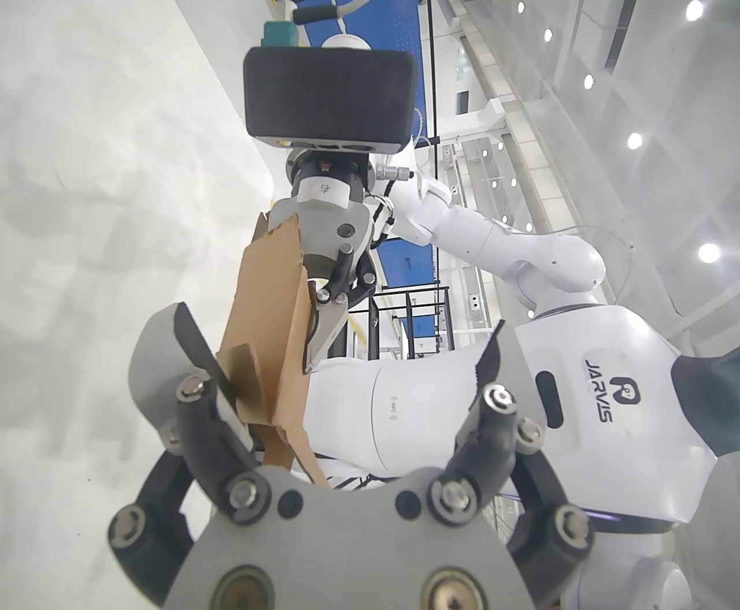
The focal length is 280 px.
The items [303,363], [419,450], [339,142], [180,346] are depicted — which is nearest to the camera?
[180,346]

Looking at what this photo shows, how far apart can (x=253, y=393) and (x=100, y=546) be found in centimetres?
28.2

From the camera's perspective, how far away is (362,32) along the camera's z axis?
219.3 cm

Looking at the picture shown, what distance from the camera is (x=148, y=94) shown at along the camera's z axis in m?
0.310

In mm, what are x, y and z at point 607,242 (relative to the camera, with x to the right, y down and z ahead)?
(3459, -928, 3582)

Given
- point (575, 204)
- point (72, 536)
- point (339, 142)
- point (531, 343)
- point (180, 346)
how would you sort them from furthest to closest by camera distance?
point (575, 204) → point (531, 343) → point (72, 536) → point (339, 142) → point (180, 346)

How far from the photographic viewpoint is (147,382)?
0.080 meters

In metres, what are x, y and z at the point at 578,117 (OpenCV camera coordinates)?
(3.196, -2.741, 3.654)

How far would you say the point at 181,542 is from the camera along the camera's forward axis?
6.5 cm

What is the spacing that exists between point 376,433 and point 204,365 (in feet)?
1.397

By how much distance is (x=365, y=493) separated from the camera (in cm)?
5.8

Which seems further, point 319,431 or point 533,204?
point 533,204

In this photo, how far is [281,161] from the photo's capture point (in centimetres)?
194.3

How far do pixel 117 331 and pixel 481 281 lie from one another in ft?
18.303

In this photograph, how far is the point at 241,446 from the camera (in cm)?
7.5

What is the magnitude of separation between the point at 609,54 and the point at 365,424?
16.679 ft

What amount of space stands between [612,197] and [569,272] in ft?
14.616

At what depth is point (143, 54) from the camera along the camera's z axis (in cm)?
30.0

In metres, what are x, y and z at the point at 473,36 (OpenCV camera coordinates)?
(2.245, -5.121, 4.787)

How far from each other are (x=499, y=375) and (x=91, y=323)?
32.7 cm

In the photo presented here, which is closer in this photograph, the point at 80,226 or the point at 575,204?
the point at 80,226

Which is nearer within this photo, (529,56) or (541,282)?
(541,282)

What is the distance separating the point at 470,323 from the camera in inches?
201.01
